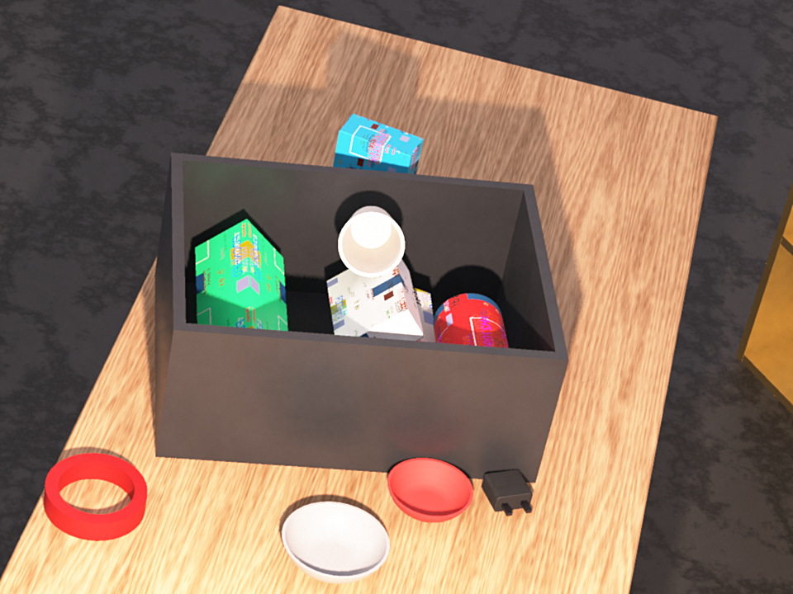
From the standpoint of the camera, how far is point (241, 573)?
244.4cm

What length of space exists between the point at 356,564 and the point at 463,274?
0.456 metres

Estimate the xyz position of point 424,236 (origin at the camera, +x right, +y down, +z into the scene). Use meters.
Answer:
(0.032, -0.067, 2.766)

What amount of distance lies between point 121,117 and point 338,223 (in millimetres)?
1492

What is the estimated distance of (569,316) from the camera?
285.4 centimetres

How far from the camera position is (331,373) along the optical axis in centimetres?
250.2

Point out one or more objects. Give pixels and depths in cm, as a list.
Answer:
- box (375, 305): 257.4 cm
- cup (371, 242): 270.8 cm

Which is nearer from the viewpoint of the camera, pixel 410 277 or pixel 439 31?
pixel 410 277

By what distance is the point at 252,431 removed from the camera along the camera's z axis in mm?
2542

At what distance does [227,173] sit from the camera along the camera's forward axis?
2.691 m

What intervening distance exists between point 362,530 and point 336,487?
0.269 feet

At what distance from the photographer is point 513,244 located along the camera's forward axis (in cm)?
276.8

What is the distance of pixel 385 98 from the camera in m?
3.143

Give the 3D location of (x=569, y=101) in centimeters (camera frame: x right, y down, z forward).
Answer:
(22.3, -25.3, 320.9)

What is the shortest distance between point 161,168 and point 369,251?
1.428 metres

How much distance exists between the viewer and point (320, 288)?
280.1cm

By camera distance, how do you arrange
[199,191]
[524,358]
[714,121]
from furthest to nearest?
[714,121], [199,191], [524,358]

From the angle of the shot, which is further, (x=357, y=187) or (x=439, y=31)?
(x=439, y=31)
